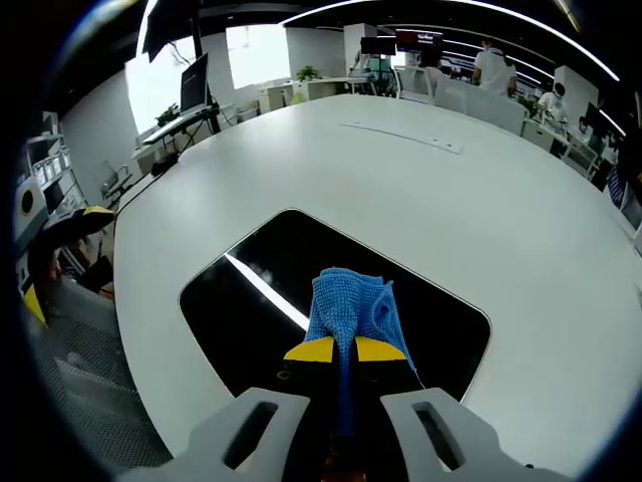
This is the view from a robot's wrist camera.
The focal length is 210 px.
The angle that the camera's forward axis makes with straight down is 45°.
